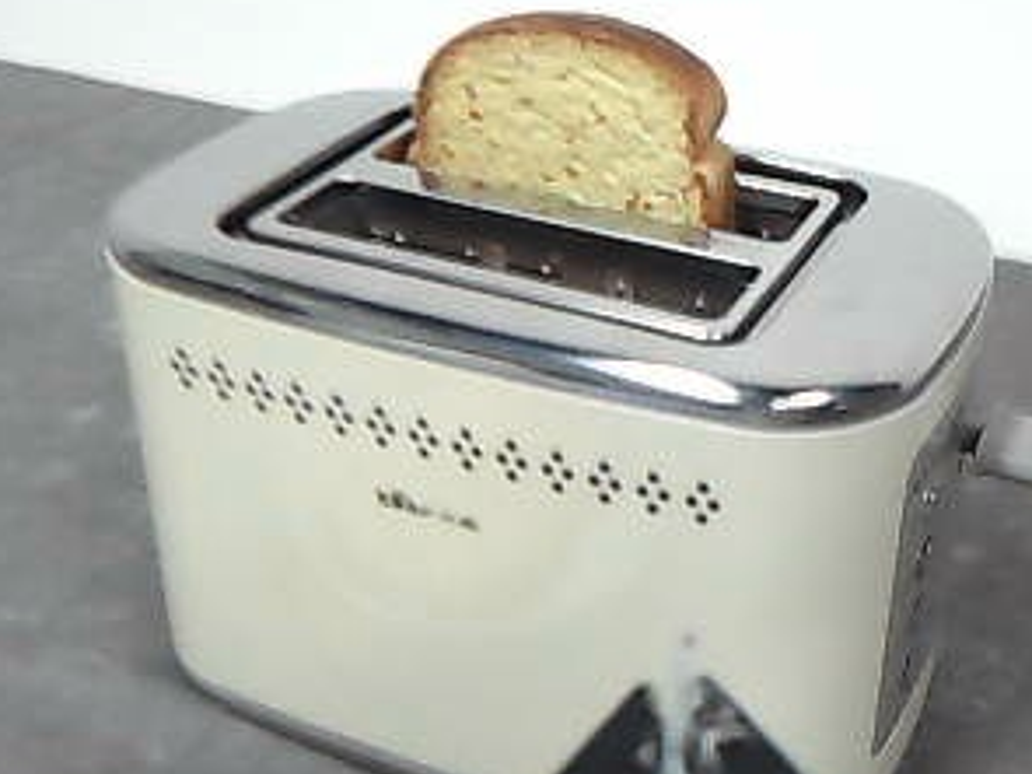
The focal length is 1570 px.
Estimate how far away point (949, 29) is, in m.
0.819
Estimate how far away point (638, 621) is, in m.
0.427
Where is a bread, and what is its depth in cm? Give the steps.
Position in the image: (585, 110)
Edge pixels: (423, 83), (712, 133)
Apparent size = √((712 - 423)² + (133 - 83)²) = 293 px
Real size ≈ 9.2 cm
Depth = focal length · real size / apparent size = 1570 · 9.2 / 293 = 49.3 cm
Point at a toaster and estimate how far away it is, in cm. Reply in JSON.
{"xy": [491, 457], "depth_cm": 41.7}
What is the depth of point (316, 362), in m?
0.426
